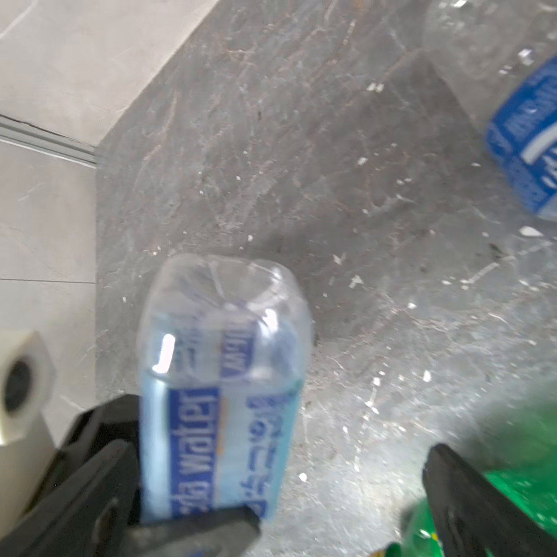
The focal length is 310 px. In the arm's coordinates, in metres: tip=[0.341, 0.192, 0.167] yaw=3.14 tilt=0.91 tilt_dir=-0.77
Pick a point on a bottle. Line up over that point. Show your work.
Bottle: pixel (238, 407)
Going straight down, the gripper lands at: (434, 380)
Error right in the picture ≈ -0.014 m
Error up in the picture ≈ 0.012 m, after correcting for the viewing angle (in raw pixels, the point is below the landing spot)
Picture right, in the arm's axes = (cos(yaw), sin(yaw)) = (cos(3.14), sin(3.14)) = (-1.000, 0.002)
Picture up, in the arm's axes = (-sin(yaw), cos(yaw)) = (-0.002, -1.000)
Move = error right × picture right + error up × picture up = -0.014 × (-1.000, 0.002) + 0.012 × (-0.002, -1.000) = (0.014, -0.012) m
Target = tip + move = (0.341, 0.192) + (0.014, -0.012) = (0.355, 0.180) m
Distance to move = √(0.014² + (-0.012)²) = 0.018 m
Lined up already (within 0.02 m)? 0.018 < 0.02, so yes
